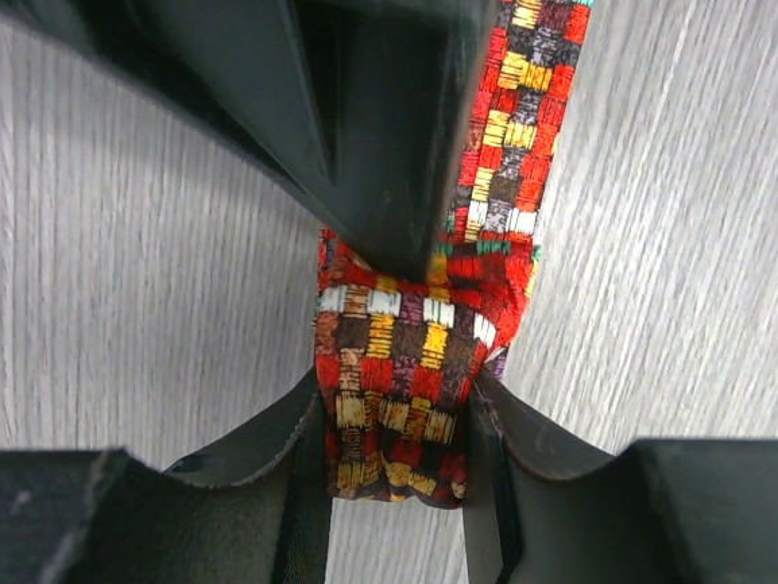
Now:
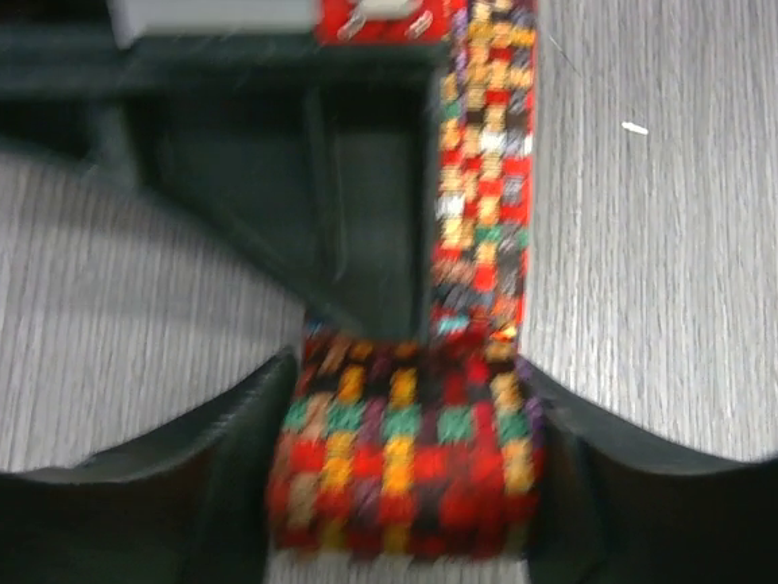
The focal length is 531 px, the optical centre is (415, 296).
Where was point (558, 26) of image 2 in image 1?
out of view
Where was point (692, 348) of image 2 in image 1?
[750, 251]
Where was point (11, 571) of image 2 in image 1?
on the gripper
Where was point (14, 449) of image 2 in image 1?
[42, 257]
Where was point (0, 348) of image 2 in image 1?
[13, 152]
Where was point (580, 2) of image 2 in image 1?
out of view
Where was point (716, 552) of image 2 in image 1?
on the gripper
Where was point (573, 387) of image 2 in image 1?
[607, 273]
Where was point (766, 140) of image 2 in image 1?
out of view
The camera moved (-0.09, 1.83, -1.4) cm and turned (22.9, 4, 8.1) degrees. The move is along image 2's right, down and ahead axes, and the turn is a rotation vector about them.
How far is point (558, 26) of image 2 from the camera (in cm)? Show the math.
In image 1: out of view, so can't triangulate
Depth by eye ≈ 17.8 cm
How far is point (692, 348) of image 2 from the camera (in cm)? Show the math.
In image 1: (750, 251)
Lens distortion: small
With the camera's turn undone = (750, 251) rotated by (-22.9, -4, -8.1) degrees = (714, 421)
Disparity in y = 421 - 348 = 73 px
Pixels from centre = 421 - 296 = 125 px
Depth = (focal length · move down - pixels from centre · move ahead) / disparity = (531 · 1.83 - 125 · (-1.4)) / 73 = (971.73 - (-175)) / 73 = 1146.73 / 73 = 15.7 cm
